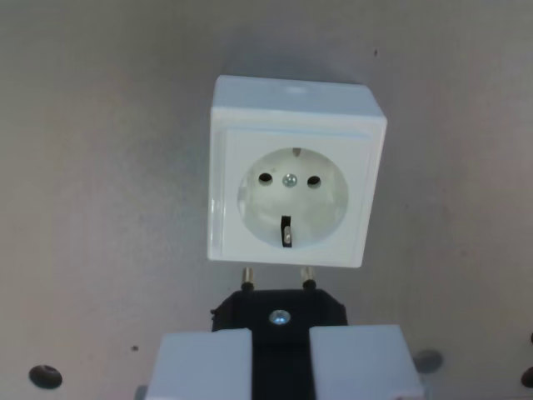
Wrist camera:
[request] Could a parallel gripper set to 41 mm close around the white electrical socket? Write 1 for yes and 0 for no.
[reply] 0
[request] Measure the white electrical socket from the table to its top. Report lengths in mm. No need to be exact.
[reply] 53
